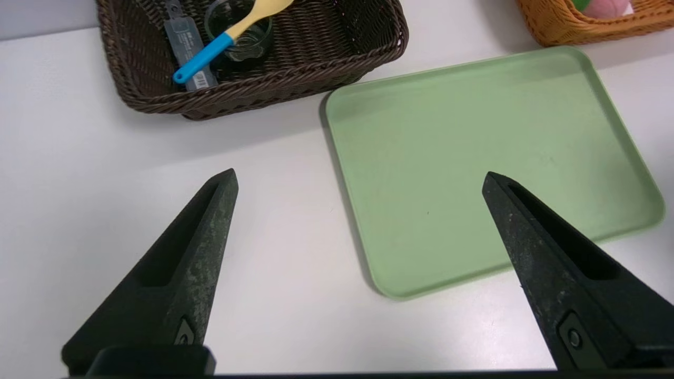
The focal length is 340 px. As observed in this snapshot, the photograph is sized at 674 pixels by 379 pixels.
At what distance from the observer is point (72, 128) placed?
41.1 cm

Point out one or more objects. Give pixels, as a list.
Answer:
- glass jar (243, 40)
- clear packet (190, 50)

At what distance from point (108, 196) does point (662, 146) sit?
0.710 meters

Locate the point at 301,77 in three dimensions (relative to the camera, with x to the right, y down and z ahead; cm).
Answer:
(-3.4, -11.4, 33.9)

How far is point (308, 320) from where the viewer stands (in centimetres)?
36.4

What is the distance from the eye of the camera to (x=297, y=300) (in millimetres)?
370

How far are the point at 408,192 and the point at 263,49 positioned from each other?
0.248m

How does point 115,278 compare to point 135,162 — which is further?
point 135,162

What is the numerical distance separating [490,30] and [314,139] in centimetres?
31.4

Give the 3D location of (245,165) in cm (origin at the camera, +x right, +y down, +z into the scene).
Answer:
(-11.0, -3.2, 41.0)

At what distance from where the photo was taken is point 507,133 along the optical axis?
1.452ft

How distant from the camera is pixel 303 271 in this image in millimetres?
379

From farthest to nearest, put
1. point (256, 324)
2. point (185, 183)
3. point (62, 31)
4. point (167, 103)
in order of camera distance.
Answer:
point (62, 31) > point (185, 183) > point (256, 324) > point (167, 103)

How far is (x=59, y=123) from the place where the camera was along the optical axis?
16.20 inches

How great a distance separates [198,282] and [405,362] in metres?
0.333

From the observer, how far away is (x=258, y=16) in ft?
1.233

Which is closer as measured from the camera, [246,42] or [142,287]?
[142,287]

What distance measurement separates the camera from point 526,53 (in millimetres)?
474
